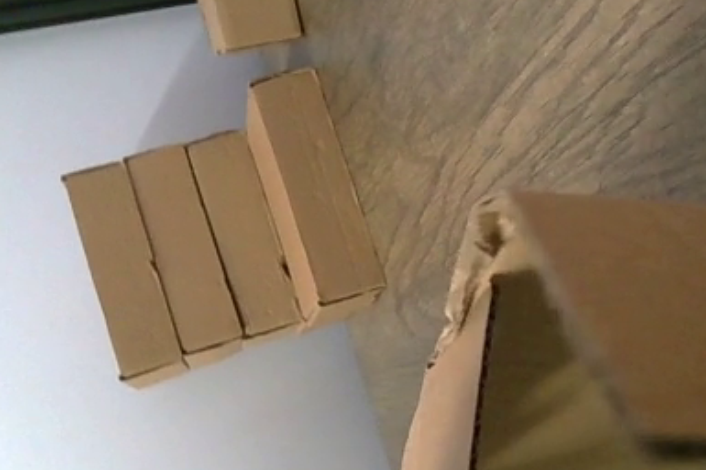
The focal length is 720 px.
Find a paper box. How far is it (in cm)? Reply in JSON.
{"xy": [116, 245], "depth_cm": 60.0}
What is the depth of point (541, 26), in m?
0.250
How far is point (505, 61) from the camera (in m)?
0.280
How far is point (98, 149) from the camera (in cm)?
76.0
